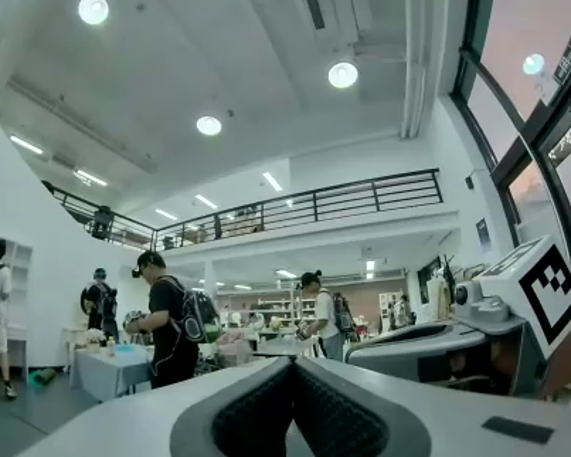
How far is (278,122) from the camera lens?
6259 millimetres

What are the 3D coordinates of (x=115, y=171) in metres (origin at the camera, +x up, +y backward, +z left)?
(2.396, -7.199, 6.713)

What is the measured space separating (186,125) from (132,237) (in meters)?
4.130

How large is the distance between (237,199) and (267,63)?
5769mm

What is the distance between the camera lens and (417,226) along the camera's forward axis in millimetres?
3974

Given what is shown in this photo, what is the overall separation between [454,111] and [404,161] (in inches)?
66.20

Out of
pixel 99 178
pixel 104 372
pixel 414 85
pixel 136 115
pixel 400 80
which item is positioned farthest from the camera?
pixel 99 178

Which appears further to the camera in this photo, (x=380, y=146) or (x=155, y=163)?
(x=155, y=163)

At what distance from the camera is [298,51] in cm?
420.9

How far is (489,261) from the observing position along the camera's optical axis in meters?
2.523

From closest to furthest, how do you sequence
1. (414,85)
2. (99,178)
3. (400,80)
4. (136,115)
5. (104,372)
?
1. (104,372)
2. (414,85)
3. (400,80)
4. (136,115)
5. (99,178)

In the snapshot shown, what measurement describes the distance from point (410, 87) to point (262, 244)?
4.736 meters

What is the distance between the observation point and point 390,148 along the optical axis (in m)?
4.993

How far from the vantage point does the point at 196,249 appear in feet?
19.131

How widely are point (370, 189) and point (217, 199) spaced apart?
21.936 feet

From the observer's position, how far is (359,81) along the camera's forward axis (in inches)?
188.27

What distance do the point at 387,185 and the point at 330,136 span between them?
6.671 feet

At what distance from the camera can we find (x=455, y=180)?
3.545m

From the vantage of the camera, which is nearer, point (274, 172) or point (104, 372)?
point (104, 372)

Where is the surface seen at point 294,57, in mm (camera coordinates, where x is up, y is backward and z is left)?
(3996, -4348, -179)

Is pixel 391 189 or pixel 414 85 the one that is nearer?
pixel 414 85

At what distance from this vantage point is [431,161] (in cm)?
447.4

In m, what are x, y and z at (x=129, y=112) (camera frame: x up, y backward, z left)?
(3.493, -5.209, 4.568)
